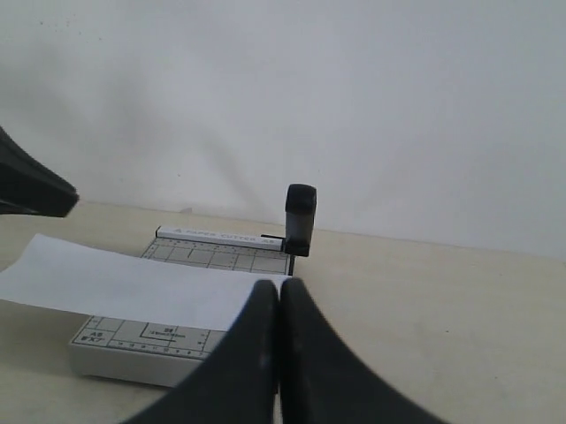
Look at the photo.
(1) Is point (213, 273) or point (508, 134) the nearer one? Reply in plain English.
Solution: Between point (213, 273) and point (508, 134), the one more in the foreground is point (213, 273).
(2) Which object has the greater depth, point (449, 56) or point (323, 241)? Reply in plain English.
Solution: Comparing how far point (449, 56) and point (323, 241) are from the camera, the farther is point (323, 241).
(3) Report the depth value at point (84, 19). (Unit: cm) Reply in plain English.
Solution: The distance from the camera to point (84, 19) is 61.6 centimeters.
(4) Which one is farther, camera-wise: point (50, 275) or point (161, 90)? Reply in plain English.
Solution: In terms of distance to the camera, between point (50, 275) and point (161, 90) the larger belongs to point (161, 90).
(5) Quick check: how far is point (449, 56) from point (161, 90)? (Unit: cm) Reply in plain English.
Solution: From point (449, 56) to point (161, 90) it is 40.3 centimeters.
